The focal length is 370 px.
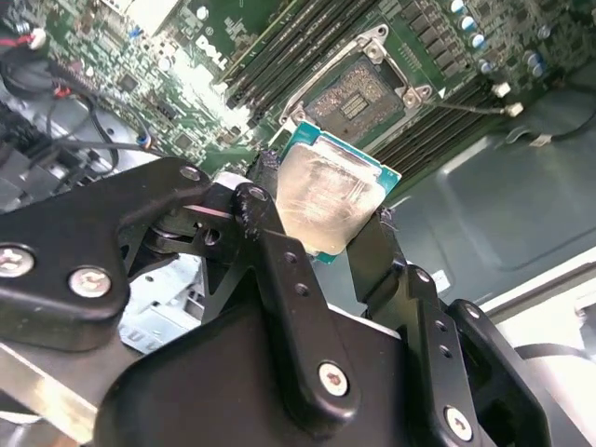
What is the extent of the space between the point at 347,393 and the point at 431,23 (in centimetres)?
26.4

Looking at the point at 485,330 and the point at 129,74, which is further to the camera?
the point at 129,74

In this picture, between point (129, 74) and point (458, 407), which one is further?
point (129, 74)

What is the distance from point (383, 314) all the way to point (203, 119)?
0.772 ft

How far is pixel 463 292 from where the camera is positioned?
0.222 metres

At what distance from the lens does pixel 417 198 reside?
1.022 ft

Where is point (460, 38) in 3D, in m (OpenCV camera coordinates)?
(0.115, -0.128, 0.256)

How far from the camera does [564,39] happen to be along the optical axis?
0.839 feet

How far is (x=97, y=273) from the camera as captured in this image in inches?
2.46

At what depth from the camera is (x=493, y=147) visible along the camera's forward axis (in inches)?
11.44

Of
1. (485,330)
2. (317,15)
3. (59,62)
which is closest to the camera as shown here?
(485,330)

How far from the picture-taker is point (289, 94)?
281 millimetres

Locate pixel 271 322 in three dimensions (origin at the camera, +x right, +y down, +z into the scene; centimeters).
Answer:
(-0.5, 2.0, 7.2)

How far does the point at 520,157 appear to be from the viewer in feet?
0.863

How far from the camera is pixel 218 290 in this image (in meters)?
0.101

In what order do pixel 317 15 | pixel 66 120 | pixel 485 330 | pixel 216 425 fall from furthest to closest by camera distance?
pixel 66 120
pixel 317 15
pixel 485 330
pixel 216 425

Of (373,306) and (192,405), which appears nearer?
(192,405)

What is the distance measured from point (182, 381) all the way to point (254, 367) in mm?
13

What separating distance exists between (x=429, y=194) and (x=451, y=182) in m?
0.019

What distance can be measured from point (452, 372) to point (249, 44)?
0.824 ft

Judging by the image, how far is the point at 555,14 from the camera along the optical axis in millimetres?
247

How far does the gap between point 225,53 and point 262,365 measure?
25.2 centimetres

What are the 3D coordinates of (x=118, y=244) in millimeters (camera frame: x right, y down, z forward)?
(-35, 4, 72)
